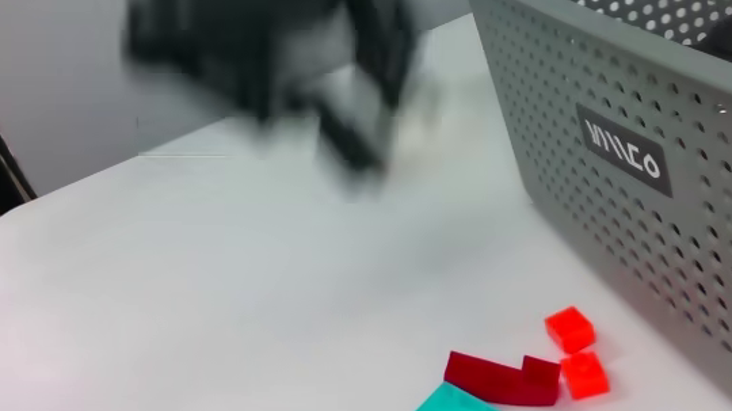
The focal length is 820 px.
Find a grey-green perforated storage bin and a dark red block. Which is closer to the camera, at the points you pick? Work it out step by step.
Grey-green perforated storage bin: at (626, 121), depth ≈ 29.6 cm
Dark red block: at (494, 383), depth ≈ 35.6 cm
Depths: 29.6 < 35.6
Answer: grey-green perforated storage bin
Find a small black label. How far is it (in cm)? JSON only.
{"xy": [626, 149], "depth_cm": 30.5}
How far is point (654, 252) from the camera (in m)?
0.320
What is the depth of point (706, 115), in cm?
25.0
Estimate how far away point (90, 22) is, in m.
0.779
